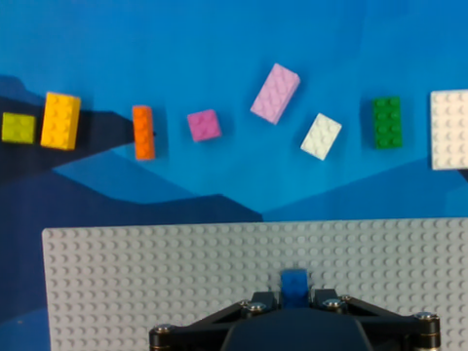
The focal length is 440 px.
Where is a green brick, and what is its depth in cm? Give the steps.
Position in the image: (387, 111)
Edges: (386, 98), (389, 148)
Size in the image = √((389 - 386)² + (148 - 98)²) = 50 px
True size ≈ 3.0 cm
Distance from the camera = focal length · true size / size in the image = 440 · 3.0 / 50 = 26.4 cm
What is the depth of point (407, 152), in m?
0.280
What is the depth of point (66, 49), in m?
0.274
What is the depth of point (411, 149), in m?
0.280
